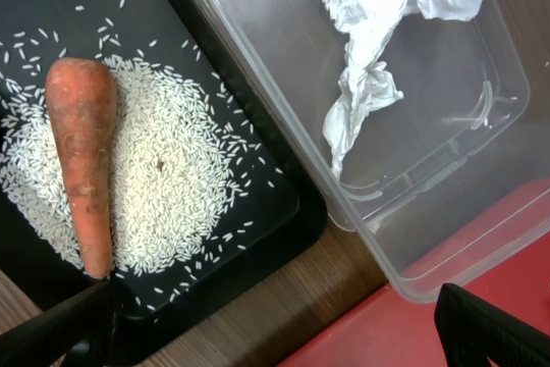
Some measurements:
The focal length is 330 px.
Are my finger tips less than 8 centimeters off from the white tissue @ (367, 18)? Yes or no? No.
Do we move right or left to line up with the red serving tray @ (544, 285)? Right.
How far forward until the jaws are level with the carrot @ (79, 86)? 11.9 centimeters.
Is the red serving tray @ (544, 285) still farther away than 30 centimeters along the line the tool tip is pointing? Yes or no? No.
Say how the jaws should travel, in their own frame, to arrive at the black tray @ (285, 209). 0.6 centimeters right; 5.8 centimeters down; 15.1 centimeters forward.
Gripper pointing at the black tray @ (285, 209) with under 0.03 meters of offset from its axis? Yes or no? No.
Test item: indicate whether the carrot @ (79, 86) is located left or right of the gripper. Left.
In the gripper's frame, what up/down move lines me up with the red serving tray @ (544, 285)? 15.0 centimeters down.
